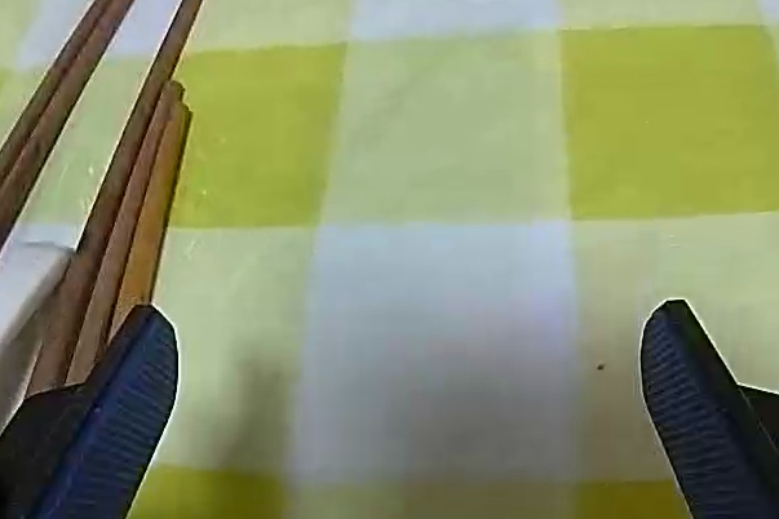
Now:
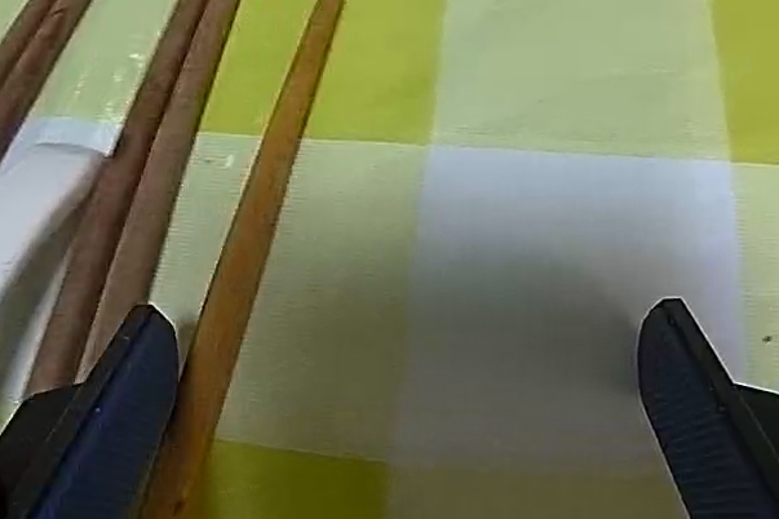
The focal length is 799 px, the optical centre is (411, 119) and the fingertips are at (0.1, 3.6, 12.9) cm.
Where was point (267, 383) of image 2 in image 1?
[198, 422]
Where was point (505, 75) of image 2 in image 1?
[388, 165]
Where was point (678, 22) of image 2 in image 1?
[535, 106]
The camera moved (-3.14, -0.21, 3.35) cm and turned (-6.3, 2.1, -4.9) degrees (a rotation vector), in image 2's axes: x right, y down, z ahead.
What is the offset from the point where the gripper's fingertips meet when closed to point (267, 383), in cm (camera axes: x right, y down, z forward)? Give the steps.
Match in image 1: (198, 422)
Lens distortion: too large to triangulate
Estimated depth ≈ 12.4 cm
Right of the camera ≈ -2.4 cm
Down from the camera ≈ 4.3 cm
Offset = (right, down, depth) - fingertips = (-2.4, 4.3, 12.4) - (0.1, 3.6, 12.9) = (-2.5, 0.7, -0.5) cm
Between the fingers? maybe
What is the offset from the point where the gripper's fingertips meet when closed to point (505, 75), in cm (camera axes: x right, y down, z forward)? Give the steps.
Match in image 1: (388, 165)
Lens distortion: small
With the camera's turn undone = (388, 165) rotated by (6.3, -2.1, 4.9) degrees = (359, 74)
Shift in x = 359 - 505 = -146 px
Pixels from centre = 359 - 411 = -52 px
Depth = (focal length * move right - pixels from centre * move ahead) / shift = (799 * (-3.14) - (-52) * 3.35) / (-146) = (-2508.86 - (-174.2)) / (-146) = -2334.66 / (-146) = 16.0 cm
Right of the camera = (x - centre x) * depth / focal length = (505 - 411) * 16.0 / 799 = 1.9 cm
Down from the camera = (y - centre y) * depth / focal length = (75 - 119) * 16.0 / 799 = -0.9 cm
Offset = (right, down, depth) - fingertips = (1.9, -0.9, 16.0) - (0.1, 3.6, 12.9) = (1.8, -4.5, 3.1) cm
Between the fingers? no
